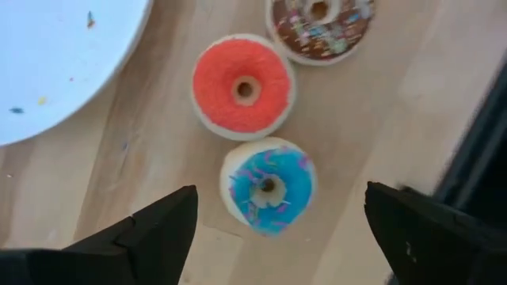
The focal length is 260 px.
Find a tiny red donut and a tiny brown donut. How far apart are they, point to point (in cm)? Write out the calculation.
Tiny red donut: pixel (238, 58), depth: about 11.1 cm
Tiny brown donut: pixel (318, 40), depth: about 11.4 cm
Difference in the image plane: about 3.6 cm
Depth difference = 11.4 - 11.1 = 0.3 cm
Total distance = sqrt(difference in the image plane^2 + depth difference^2) = sqrt(3.6^2 + 0.3^2) = 3.6 cm
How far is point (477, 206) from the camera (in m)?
0.143
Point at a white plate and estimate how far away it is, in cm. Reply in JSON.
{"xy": [62, 55], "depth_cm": 12.6}
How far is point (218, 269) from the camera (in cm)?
15.0
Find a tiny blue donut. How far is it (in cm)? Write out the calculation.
Position in the image: (268, 178)
Edges: (227, 154), (304, 209)
Span in pixels = sqrt((304 - 227)^2 + (209 - 154)^2) = 95 px
True span: about 4.8 cm
Depth = focal length * true span / span in pixels = 260 * 4.8 / 95 = 13.1 cm
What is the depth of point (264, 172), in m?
0.119
